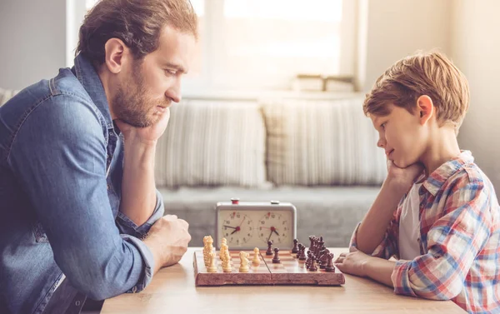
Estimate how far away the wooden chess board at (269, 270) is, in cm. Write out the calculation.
Edges: (194, 270), (339, 270)
Actual size ≈ 34.3 cm
Size in the image = 339 − 194 = 145 px
Focal length ≈ 610 px
Depth = focal length × actual size / size in the image = 610 × 34.3 / 145 = 144.3 cm
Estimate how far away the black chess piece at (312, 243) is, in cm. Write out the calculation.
Edges: (312, 235), (312, 250)
Actual size ≈ 4.1 cm
Size in the image = 250 − 235 = 15 px
Depth = focal length × actual size / size in the image = 610 × 4.1 / 15 = 166.7 cm
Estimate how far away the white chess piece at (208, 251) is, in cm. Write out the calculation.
Edges: (207, 235), (208, 267)
Actual size ≈ 8.4 cm
Size in the image = √((208 − 207)² + (267 − 235)²) = 32 px
Depth = focal length × actual size / size in the image = 610 × 8.4 / 32 = 160.1 cm
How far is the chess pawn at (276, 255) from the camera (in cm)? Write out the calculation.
Edges: (276, 247), (276, 263)
Actual size ≈ 4.1 cm
Size in the image = 263 − 247 = 16 px
Depth = focal length × actual size / size in the image = 610 × 4.1 / 16 = 156.3 cm
